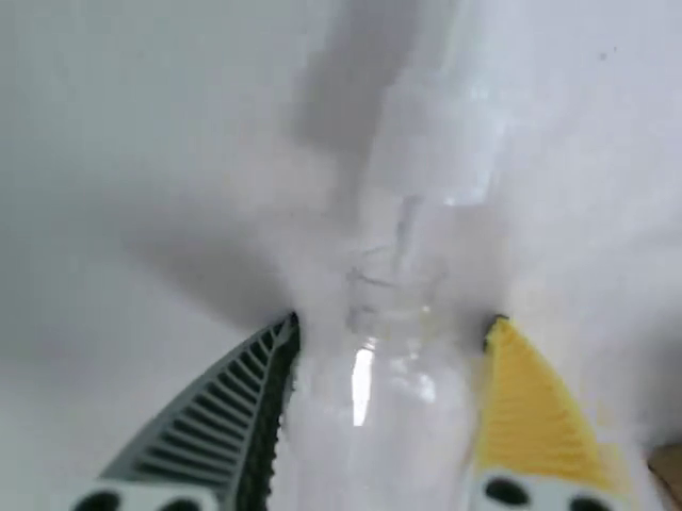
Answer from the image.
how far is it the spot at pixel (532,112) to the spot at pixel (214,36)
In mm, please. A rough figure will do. ~59 mm.
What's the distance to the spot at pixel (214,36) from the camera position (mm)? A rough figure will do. ~86 mm.
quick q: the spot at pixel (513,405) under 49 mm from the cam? No.
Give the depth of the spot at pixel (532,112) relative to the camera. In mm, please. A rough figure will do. ~89 mm.
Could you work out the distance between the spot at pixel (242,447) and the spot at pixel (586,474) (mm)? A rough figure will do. ~59 mm.
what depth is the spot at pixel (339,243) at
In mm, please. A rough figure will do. ~106 mm.
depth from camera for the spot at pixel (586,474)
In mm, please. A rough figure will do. ~79 mm.
